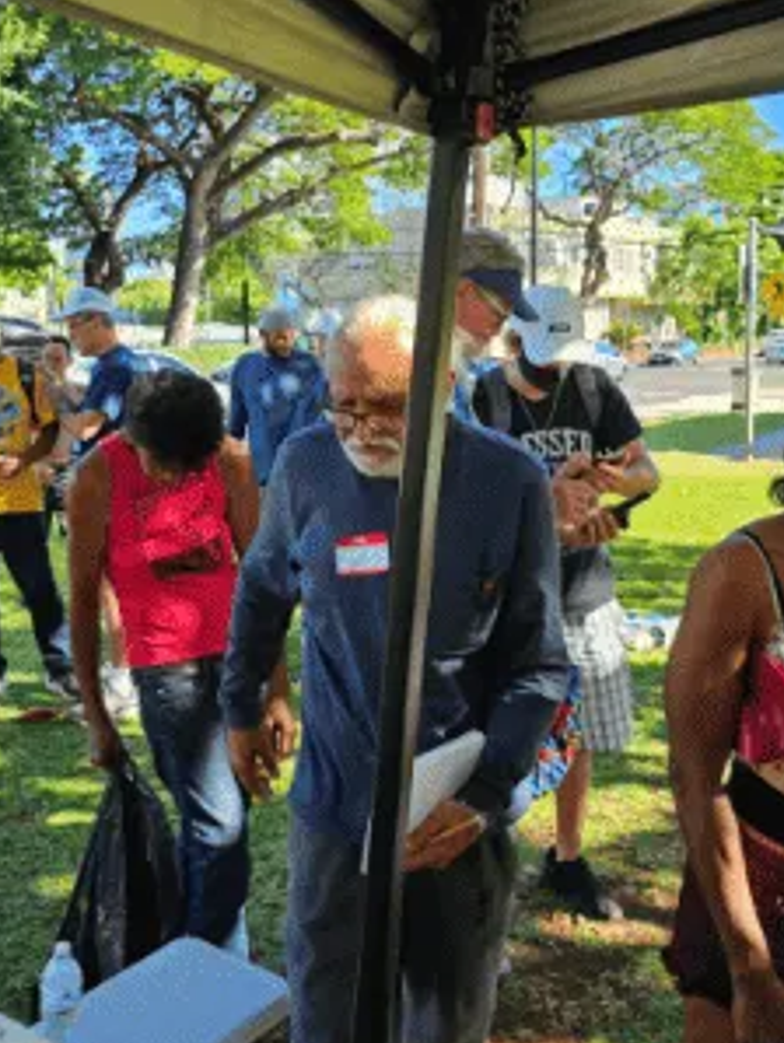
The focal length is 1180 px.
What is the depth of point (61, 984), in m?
2.25
